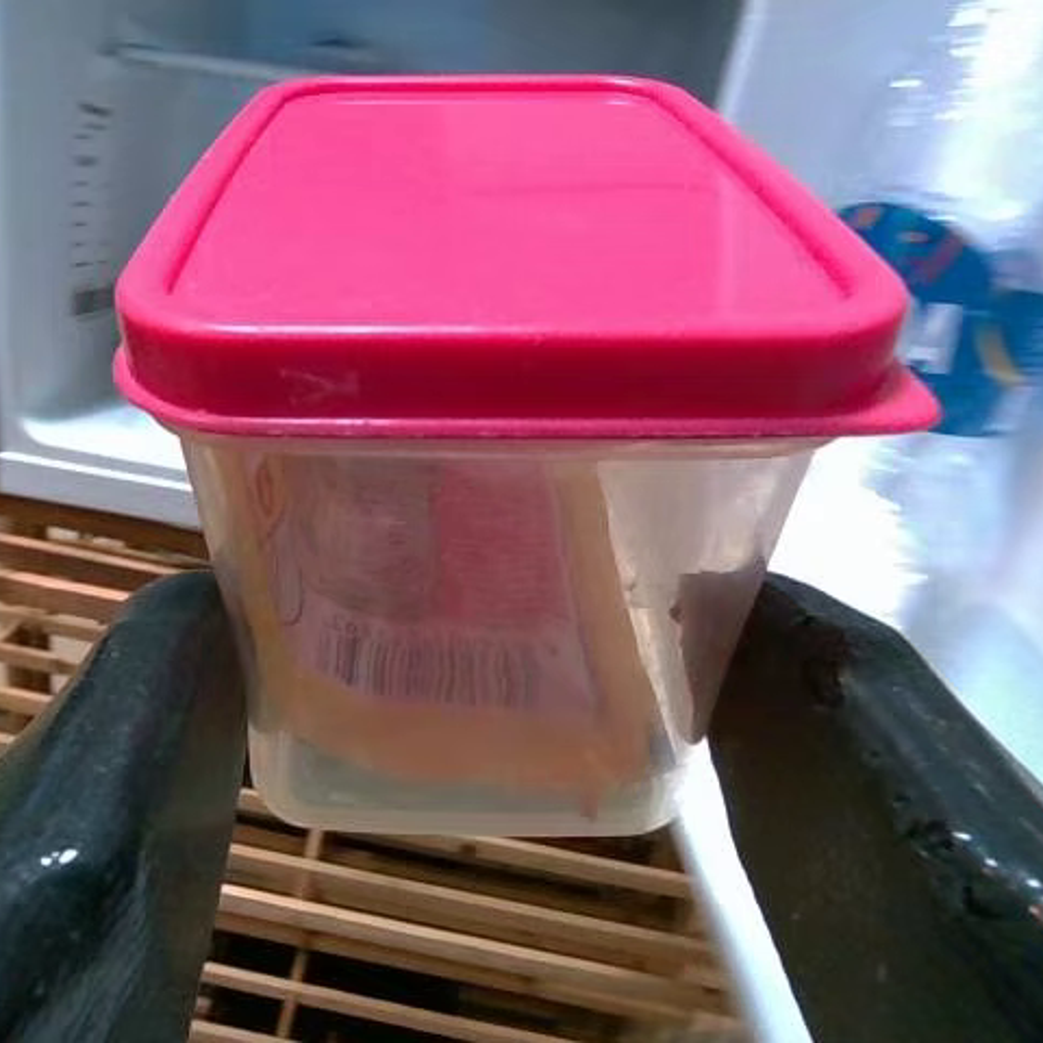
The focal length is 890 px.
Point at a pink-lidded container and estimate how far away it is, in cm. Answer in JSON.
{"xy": [505, 437], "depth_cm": 6.5}
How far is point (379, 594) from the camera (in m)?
0.084
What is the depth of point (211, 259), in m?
0.076
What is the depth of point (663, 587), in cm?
8.0
